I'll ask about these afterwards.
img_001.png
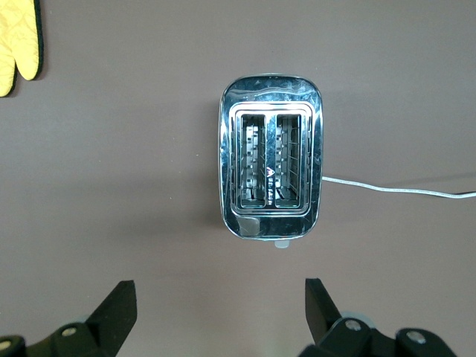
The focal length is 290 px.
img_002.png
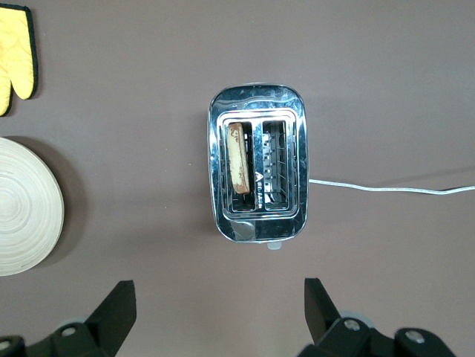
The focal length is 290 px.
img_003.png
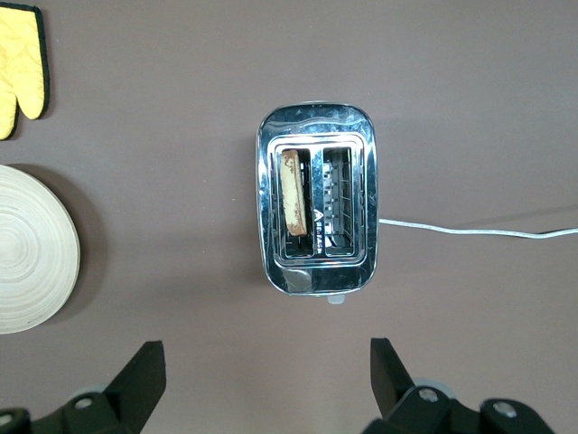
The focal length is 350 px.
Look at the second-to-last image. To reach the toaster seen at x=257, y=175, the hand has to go right.
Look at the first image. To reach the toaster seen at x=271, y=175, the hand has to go right.
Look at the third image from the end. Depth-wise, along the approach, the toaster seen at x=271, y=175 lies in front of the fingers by 27.3 cm.
